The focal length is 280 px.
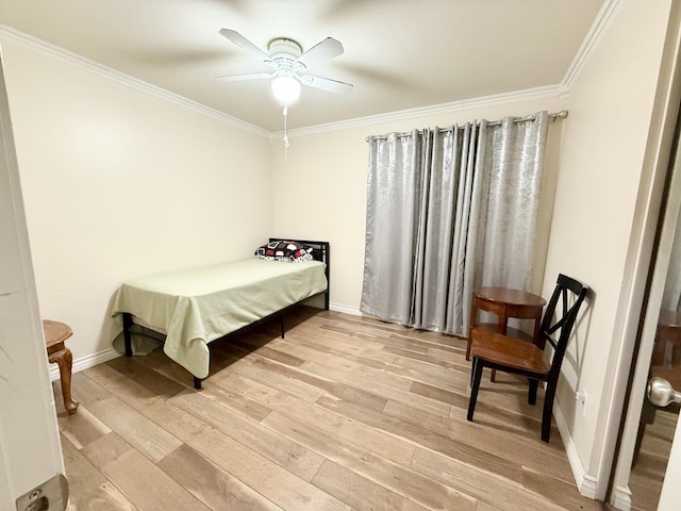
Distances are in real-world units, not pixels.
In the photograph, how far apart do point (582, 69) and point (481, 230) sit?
131cm

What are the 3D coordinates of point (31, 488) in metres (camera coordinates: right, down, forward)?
(-0.43, 0.32, 0.39)

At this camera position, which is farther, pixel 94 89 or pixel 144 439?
pixel 94 89

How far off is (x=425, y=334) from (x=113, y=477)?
256 cm

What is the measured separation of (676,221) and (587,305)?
0.60 m

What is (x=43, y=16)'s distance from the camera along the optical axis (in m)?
1.59

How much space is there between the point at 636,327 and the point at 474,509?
3.38 ft

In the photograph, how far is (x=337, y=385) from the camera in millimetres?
2072

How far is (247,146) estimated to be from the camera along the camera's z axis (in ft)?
11.2

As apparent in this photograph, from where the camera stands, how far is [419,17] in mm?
1572

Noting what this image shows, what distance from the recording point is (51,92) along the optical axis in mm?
1916

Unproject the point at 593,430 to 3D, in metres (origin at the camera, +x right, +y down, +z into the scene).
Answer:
(1.15, 0.80, 1.27)

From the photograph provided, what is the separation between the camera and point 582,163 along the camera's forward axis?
5.74ft

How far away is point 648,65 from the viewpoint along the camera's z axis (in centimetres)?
111

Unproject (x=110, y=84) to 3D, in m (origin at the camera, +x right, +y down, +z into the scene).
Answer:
(-1.81, -1.34, 2.20)

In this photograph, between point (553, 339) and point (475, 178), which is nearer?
point (553, 339)

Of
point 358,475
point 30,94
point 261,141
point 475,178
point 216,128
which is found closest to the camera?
point 358,475

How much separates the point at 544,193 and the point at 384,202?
1.44 m

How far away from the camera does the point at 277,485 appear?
1.31m

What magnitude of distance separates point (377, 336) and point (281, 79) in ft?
7.84

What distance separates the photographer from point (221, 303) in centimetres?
212

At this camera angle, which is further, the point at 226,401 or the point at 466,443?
the point at 226,401

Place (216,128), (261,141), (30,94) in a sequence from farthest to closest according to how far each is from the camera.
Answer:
(261,141) → (216,128) → (30,94)
